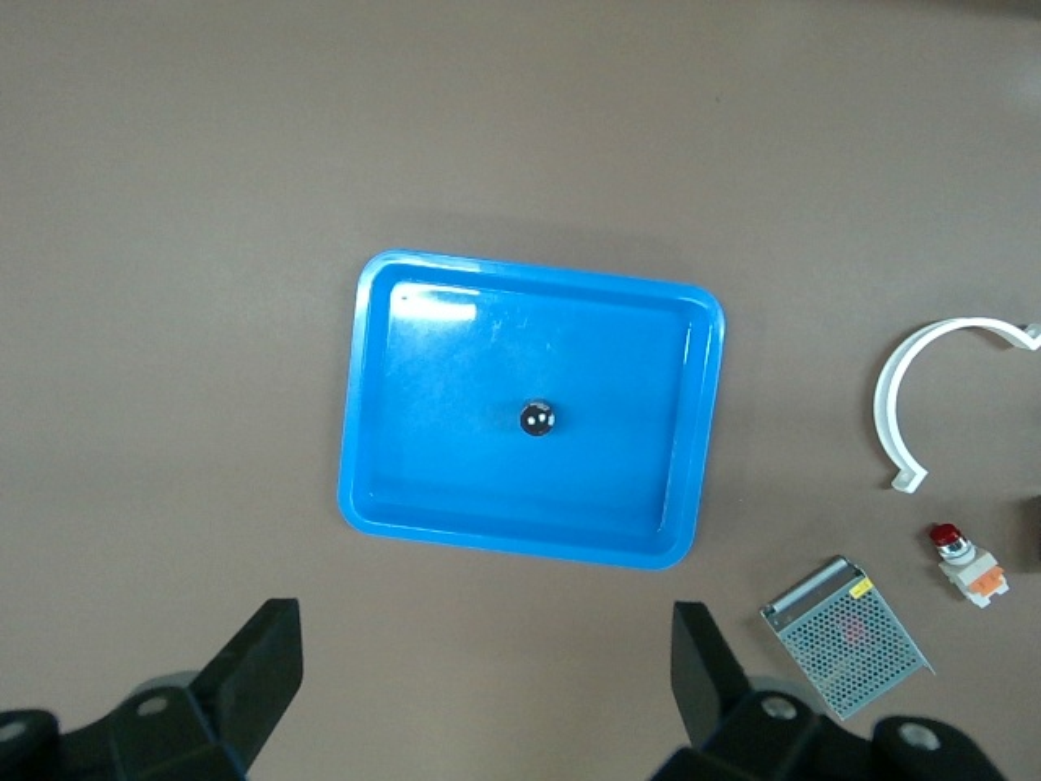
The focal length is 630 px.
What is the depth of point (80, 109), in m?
0.581
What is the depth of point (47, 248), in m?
0.592
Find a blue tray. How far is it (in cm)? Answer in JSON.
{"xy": [439, 464], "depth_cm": 60.8}
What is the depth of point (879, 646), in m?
0.585
